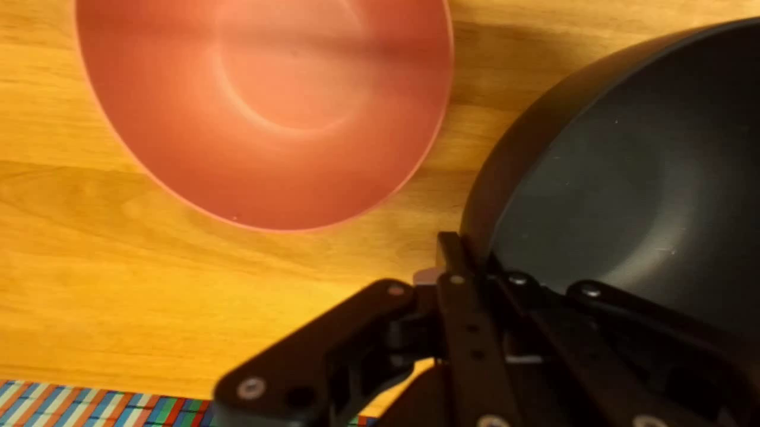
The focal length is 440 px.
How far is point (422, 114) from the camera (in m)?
0.23
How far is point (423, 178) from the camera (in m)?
0.29
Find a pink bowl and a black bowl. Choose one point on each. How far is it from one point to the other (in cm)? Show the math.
Pink bowl: pixel (297, 119), depth ≈ 27.5 cm
Black bowl: pixel (611, 177), depth ≈ 18.9 cm
Difference across the image ≈ 15.9 cm
Depth difference = 27.5 − 18.9 = 8.6 cm
Total distance = √(difference across the image² + depth difference²) = √(15.9² + 8.6²) = 18.1 cm
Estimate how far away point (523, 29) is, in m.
0.24
